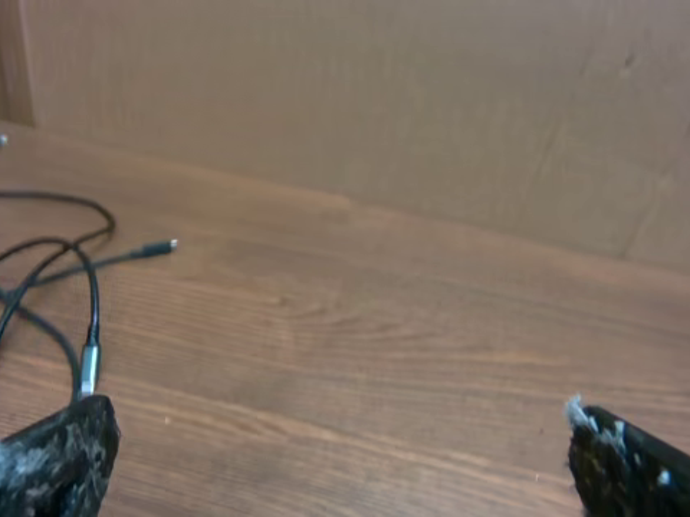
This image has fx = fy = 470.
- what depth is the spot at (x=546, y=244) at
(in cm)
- ~60.3 cm
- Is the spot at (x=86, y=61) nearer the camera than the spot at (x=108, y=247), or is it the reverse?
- the spot at (x=108, y=247)
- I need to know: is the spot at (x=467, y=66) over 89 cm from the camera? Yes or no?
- no
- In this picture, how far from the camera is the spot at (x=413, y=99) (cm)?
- ~56.0 cm
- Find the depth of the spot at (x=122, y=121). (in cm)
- ~62.4 cm
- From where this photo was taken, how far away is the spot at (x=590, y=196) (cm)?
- ~58.2 cm
